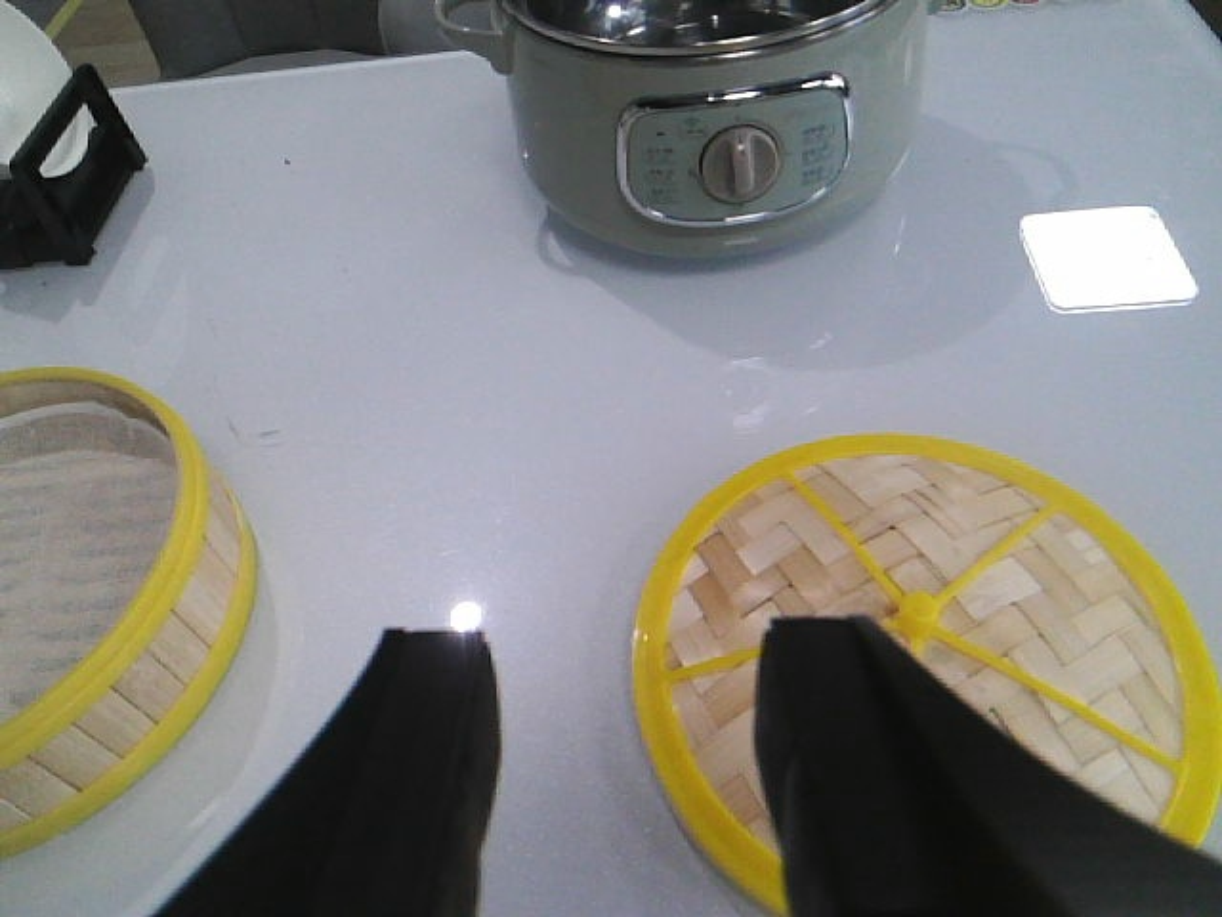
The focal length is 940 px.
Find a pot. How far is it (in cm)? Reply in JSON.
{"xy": [707, 128], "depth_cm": 46.6}
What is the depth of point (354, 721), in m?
0.090
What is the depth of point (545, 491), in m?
0.470
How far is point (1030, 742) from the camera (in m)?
0.333
